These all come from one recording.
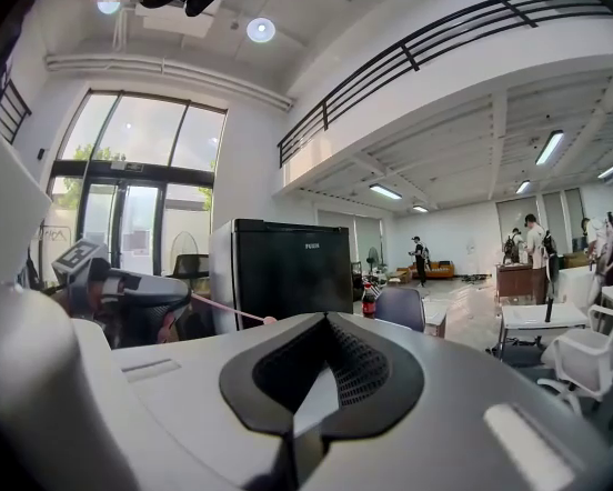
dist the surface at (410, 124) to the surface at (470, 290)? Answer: 444 cm
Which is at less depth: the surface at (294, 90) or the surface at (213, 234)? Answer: the surface at (213, 234)
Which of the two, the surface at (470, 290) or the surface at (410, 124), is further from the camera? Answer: the surface at (470, 290)
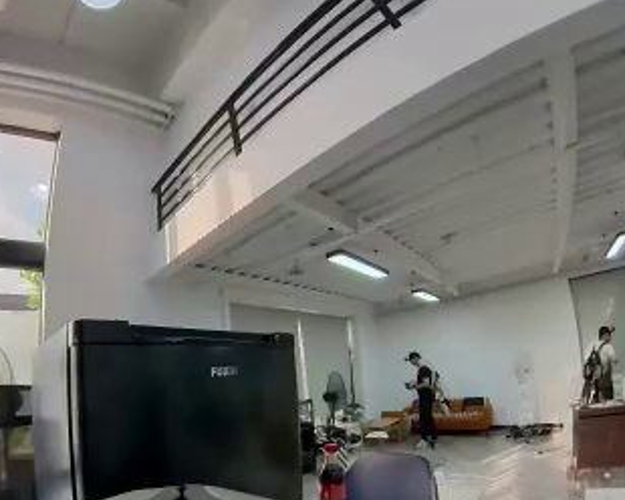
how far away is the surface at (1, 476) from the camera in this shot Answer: 46 cm
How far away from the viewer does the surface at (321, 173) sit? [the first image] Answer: 294 cm
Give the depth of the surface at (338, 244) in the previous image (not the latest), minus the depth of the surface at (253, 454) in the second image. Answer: 17 cm
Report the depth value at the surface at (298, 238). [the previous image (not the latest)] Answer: 44 cm
